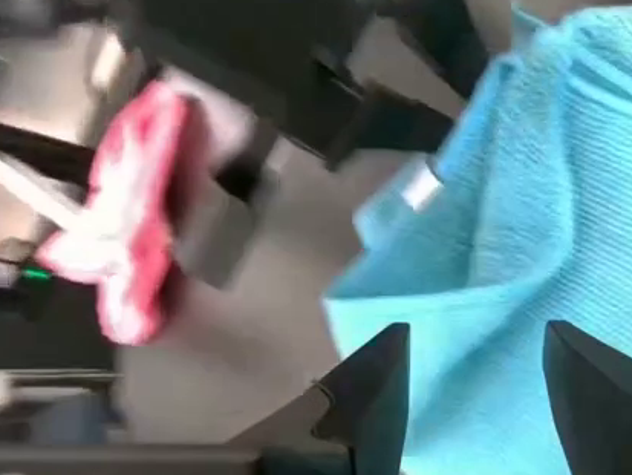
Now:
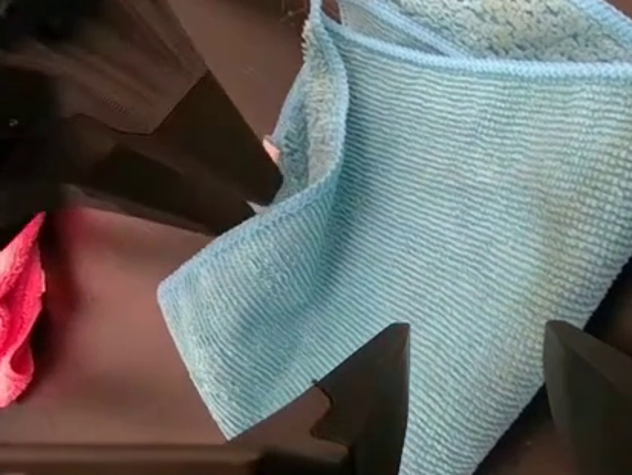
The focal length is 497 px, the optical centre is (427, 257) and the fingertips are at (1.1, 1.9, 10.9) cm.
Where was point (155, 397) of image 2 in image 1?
[283, 364]
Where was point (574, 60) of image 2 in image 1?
out of view
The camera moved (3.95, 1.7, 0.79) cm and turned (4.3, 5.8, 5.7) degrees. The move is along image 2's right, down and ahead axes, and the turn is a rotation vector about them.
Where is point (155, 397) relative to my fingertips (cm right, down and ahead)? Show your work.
In image 1: (283, 364)
Lens distortion: small
Corrected for the turn = (283, 364) rotated by (-4.3, -5.8, -5.7) degrees = (237, 425)
Shift in x = 237 − 155 = 82 px
Pixels from centre = 237 − 427 = -190 px
Depth = (focal length × move right − pixels from centre × move ahead) / shift = (497 × 3.95 − (-190) × 0.79) / 82 = (1963.15 − (-150.1)) / 82 = 2113.25 / 82 = 25.8 cm
Right of the camera = (x − centre x) × depth / focal length = (155 − 427) × 25.8 / 497 = -14.1 cm
Down from the camera = (y − centre y) × depth / focal length = (397 − 257) × 25.8 / 497 = 7.3 cm
Offset = (right, down, depth) − fingertips = (-14.1, 7.3, 25.8) − (1.1, 1.9, 10.9) = (-15.2, 5.4, 14.9) cm
If I closed now, would that point be between the fingertips? no
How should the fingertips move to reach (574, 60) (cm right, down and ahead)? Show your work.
In image 1: out of view, so can't triangulate
Depth ≈ 13.6 cm
Right of the camera = (x − centre x) × depth / focal length = (574 − 427) × 13.6 / 497 = 4.0 cm
Down from the camera = (y − centre y) × depth / focal length = (60 − 257) × 13.6 / 497 = -5.4 cm
Offset = (right, down, depth) − fingertips = (4.0, -5.4, 13.6) − (1.1, 1.9, 10.9) = (2.9, -7.3, 2.7) cm
If I closed now, would that point be between the fingertips? no
